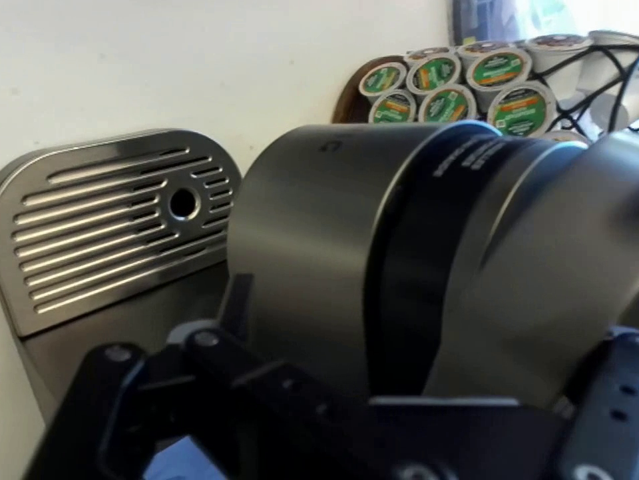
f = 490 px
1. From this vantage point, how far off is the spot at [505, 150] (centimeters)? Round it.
17 cm
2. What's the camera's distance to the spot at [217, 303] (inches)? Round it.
16 in
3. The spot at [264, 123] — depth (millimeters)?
455 mm
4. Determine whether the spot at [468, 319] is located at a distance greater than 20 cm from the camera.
no
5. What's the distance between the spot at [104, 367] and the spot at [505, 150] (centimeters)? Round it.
14 cm
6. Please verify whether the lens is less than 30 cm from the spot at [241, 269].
yes
